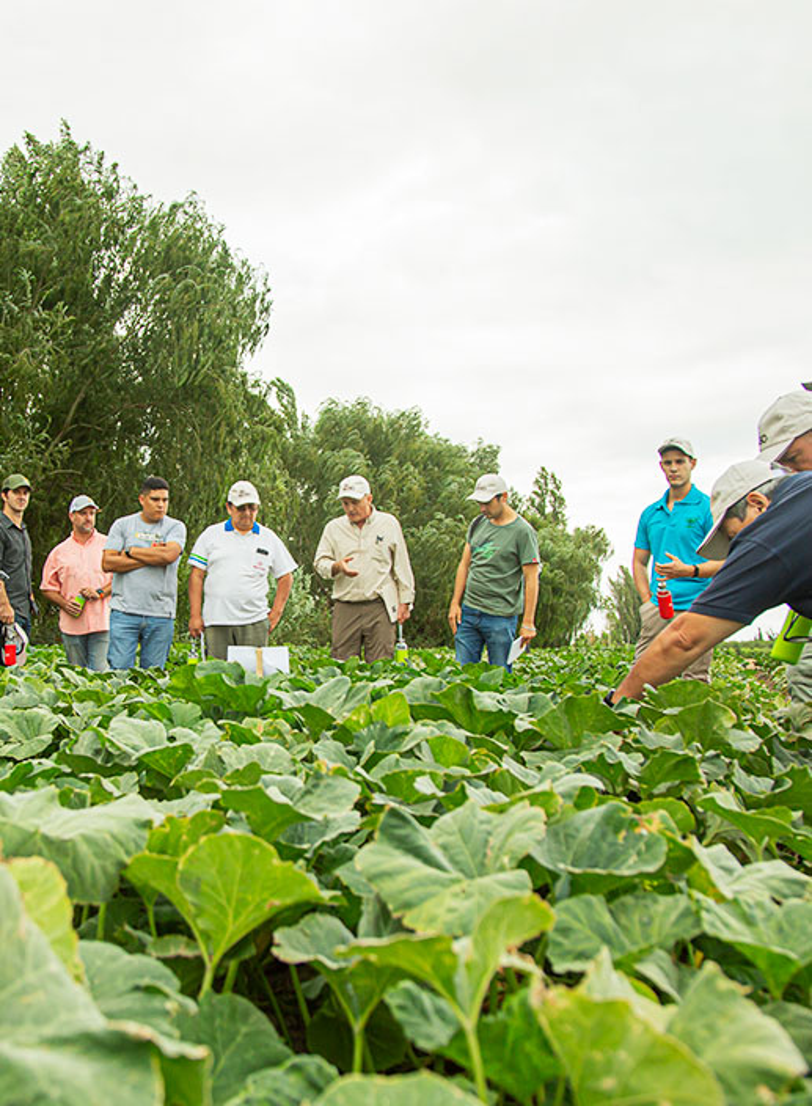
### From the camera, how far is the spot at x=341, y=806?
Approximately 7.7 ft

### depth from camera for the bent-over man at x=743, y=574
Approximately 10.6 ft

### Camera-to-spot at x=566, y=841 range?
Approximately 7.5 ft

